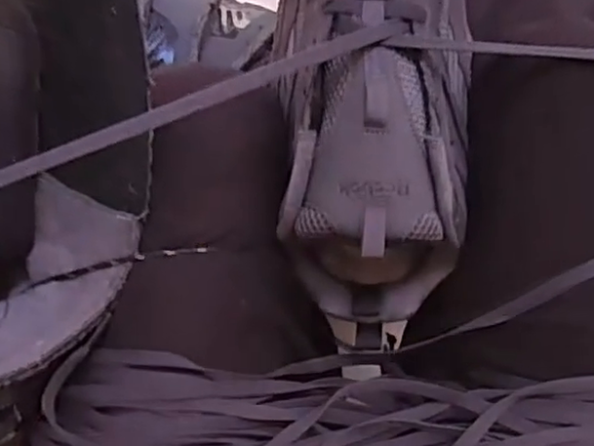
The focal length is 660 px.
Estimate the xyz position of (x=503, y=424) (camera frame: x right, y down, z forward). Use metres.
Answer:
(0.101, 0.098, 0.303)

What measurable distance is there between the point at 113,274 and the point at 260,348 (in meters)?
0.083

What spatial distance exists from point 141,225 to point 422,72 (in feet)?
0.525

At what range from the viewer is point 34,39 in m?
0.329

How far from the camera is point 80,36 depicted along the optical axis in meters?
0.335

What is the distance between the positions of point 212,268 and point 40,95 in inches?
4.52

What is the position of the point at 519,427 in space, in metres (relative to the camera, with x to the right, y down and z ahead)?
(0.108, 0.099, 0.300)

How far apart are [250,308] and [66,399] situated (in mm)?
99

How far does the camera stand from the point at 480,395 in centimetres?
31.7

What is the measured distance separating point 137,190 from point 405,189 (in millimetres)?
132

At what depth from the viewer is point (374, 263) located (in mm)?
384

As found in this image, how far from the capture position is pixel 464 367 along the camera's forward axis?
1.154ft

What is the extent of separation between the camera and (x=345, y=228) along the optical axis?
32.4 cm

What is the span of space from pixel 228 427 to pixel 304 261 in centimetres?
11.0

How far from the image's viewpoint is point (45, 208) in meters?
0.368

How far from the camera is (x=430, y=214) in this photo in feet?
1.081

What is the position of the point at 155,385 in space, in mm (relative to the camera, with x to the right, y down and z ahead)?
(-68, 81, 323)

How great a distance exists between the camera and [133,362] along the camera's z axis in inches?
12.96
